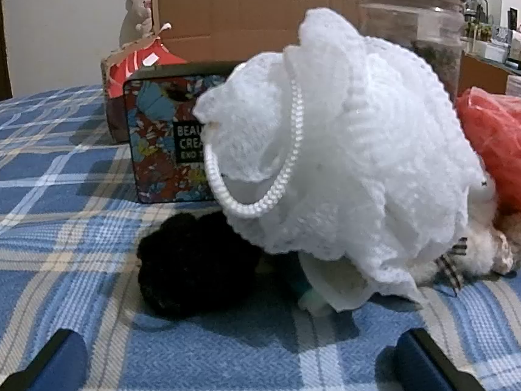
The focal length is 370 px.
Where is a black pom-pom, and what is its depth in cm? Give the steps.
Position in the image: (196, 265)
Edge pixels: (188, 213), (209, 310)
Apparent size = √((209 - 188)² + (310 - 213)²) = 99 px
True size ≈ 3.4 cm
Depth = focal length · true size / apparent size = 370 · 3.4 / 99 = 12.7 cm
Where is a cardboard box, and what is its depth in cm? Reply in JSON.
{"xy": [226, 20], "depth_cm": 44.9}
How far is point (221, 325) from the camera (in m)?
0.120
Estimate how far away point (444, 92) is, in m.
0.097
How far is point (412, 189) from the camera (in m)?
0.085
